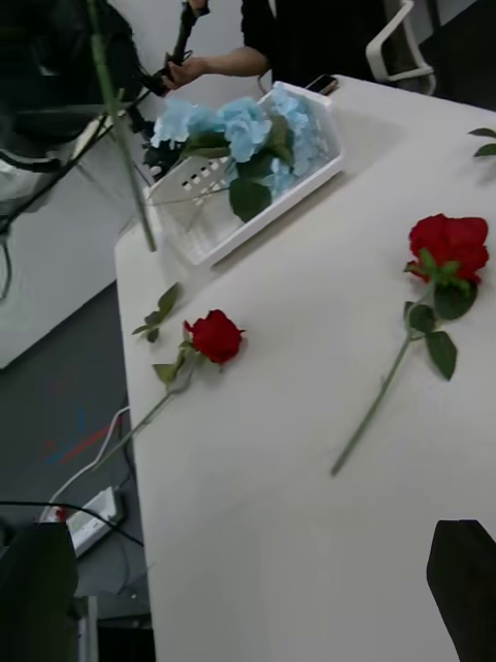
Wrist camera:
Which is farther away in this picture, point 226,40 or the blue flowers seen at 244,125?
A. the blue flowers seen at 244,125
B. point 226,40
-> B
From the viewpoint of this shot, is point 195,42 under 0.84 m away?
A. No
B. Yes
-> A
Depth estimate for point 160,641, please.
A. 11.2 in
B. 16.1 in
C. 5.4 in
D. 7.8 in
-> B
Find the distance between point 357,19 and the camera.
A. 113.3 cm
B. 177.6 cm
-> A
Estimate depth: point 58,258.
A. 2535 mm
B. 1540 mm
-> A
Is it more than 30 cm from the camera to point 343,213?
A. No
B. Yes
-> B
